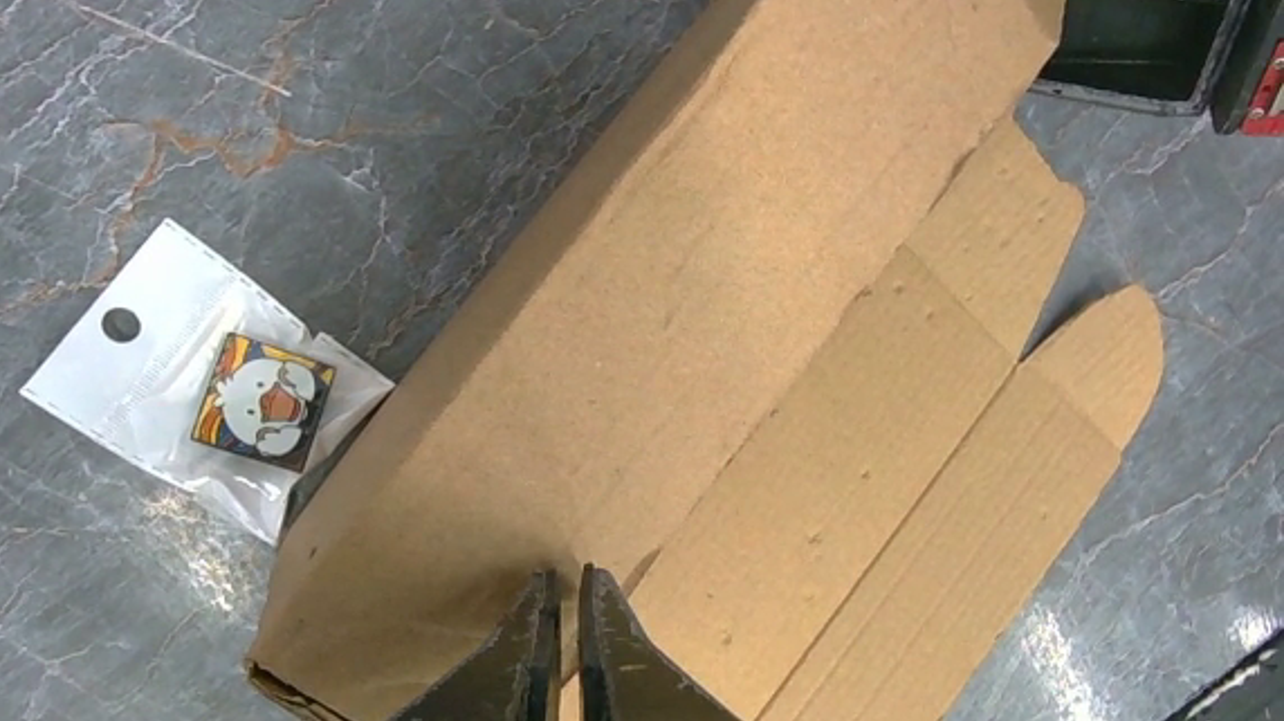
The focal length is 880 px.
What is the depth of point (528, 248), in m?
0.157
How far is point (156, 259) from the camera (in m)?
0.203
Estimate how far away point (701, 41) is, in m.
0.154
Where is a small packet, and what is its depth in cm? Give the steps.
Location: (189, 371)
Edges: (92, 304), (313, 466)
Span in the image = √((313 − 92)² + (466 − 304)²) = 274 px
True span ≈ 6.1 cm
Depth = focal length × true span ÷ span in the image = 880 × 6.1 ÷ 274 = 19.6 cm
